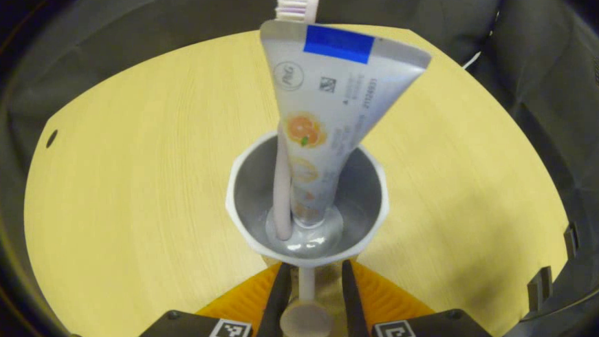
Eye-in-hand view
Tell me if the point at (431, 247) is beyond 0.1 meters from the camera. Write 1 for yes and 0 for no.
1

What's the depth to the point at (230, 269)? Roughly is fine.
0.19 meters or so.

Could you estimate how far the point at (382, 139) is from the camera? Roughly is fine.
Depth: 0.26 meters.

